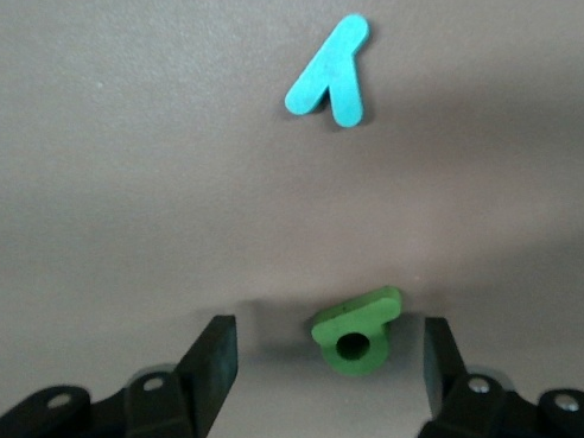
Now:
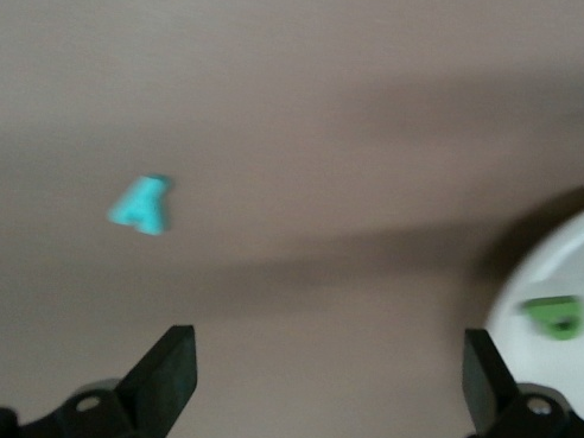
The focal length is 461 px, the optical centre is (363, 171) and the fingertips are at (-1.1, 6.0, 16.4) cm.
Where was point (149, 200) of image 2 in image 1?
[347, 60]
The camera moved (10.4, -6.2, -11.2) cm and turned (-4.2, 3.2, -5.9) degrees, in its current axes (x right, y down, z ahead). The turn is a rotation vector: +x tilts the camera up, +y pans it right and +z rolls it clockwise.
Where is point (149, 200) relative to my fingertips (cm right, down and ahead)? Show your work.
Match in image 1: (347, 60)
Lens distortion: small
Without the rotation = (347, 60) rotated by (4.2, -3.2, 5.9) degrees = (334, 21)
Disparity in x = 334 − 149 = 185 px
Pixels from centre = 334 − 363 = -29 px
Depth = (focal length × move right − pixels from centre × move ahead) / disparity = (461 × 10.4 − (-29) × (-11.2)) / 185 = (4794.4 − 324.8) / 185 = 4469.6 / 185 = 24.2 cm
Right of the camera = (x − centre x) × depth / focal length = (149 − 363) × 24.2 / 461 = -11.2 cm
Down from the camera = (y − centre y) × depth / focal length = (200 − 171) × 24.2 / 461 = 1.5 cm
Offset = (right, down, depth) − fingertips = (-11.2, 1.5, 24.2) − (-1.1, 6.0, 16.4) = (-10.1, -4.5, 7.8) cm
Between the fingers? no
